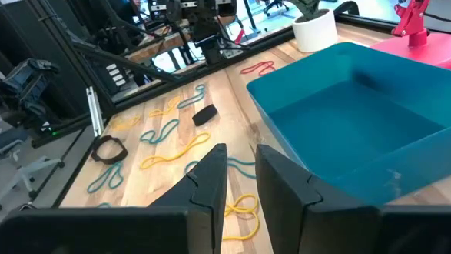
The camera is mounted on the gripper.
TCP lateral offset to the bin at (361,123) (centimeters)	right 17.8
fingertip approach distance the bin at (361,123) (centimeters)	21.4
